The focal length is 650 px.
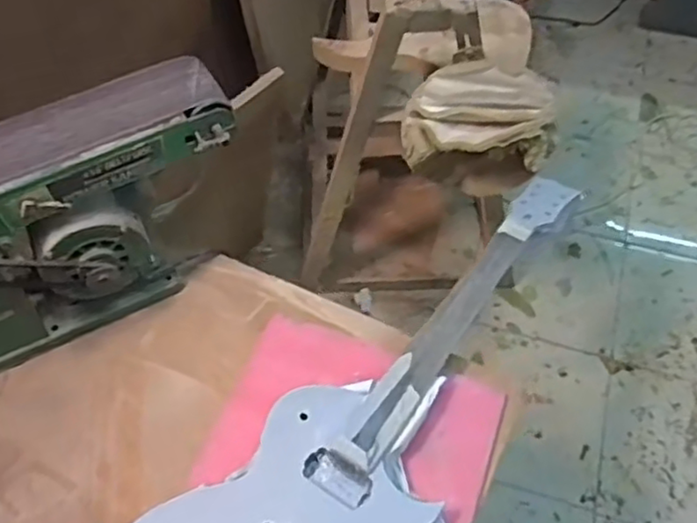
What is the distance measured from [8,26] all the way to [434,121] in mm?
647

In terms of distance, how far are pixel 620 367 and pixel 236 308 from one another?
3.616 ft

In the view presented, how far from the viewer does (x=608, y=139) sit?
209.1cm

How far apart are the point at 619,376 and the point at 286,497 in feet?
3.751

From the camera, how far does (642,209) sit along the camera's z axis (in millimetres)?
1932

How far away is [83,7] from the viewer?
1042 mm

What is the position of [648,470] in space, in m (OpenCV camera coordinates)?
(0.675, 0.472, 1.476)

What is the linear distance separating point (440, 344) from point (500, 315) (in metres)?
0.949

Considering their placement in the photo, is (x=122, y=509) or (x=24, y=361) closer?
(x=122, y=509)

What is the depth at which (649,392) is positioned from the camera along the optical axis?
1.580 metres

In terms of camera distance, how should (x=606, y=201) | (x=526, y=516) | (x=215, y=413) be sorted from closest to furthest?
(x=215, y=413) → (x=526, y=516) → (x=606, y=201)

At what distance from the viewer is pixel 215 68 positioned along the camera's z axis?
1566 millimetres

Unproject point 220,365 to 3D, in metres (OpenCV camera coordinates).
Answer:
(-0.174, 0.141, 0.885)

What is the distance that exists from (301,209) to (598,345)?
942mm

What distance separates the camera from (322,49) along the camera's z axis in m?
1.386

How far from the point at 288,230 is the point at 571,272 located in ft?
2.707

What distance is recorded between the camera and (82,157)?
0.760 meters

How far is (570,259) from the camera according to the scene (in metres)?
1.817

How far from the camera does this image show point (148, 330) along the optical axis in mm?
930

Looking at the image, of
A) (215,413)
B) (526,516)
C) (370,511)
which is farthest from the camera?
(526,516)

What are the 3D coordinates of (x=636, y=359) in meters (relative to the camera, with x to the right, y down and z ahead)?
(0.721, 0.244, 1.638)

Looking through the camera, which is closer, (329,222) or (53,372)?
(53,372)
